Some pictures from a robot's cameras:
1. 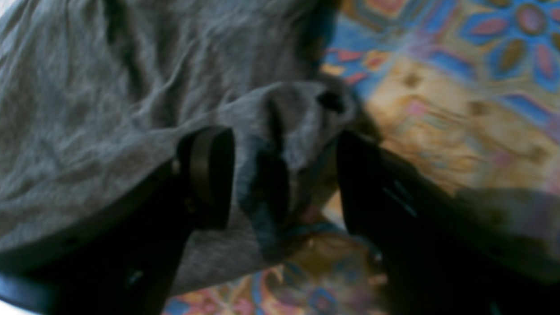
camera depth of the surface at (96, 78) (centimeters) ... 17.1
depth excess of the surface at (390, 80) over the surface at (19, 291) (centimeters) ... 9.2
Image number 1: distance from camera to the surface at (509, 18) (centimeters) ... 11.8
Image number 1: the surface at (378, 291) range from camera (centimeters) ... 13.1
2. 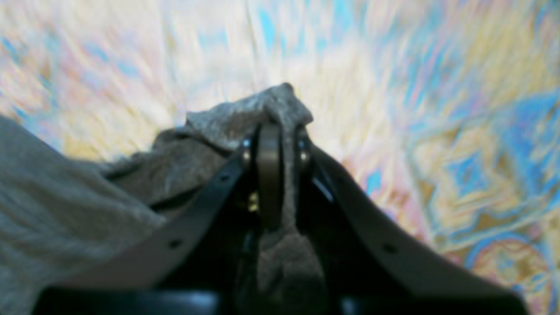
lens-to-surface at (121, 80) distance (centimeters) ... 22.2
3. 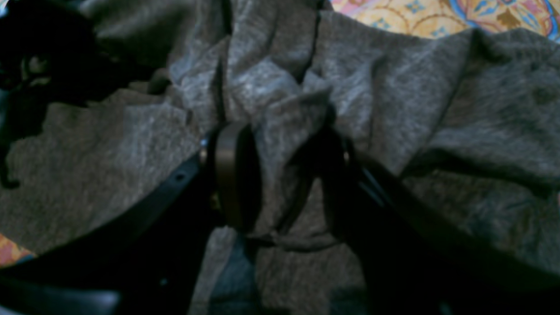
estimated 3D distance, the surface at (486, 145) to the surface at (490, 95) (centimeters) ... 2.9
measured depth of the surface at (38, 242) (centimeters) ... 13.1
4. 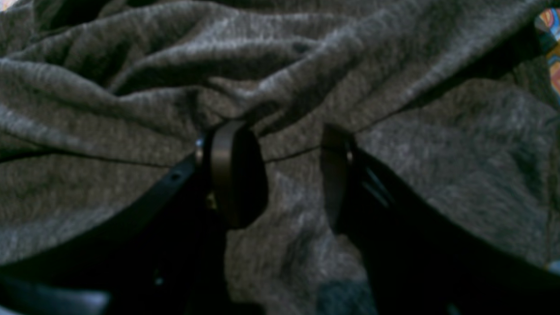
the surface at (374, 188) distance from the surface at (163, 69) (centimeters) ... 10.9
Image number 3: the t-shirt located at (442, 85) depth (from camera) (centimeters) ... 11.6
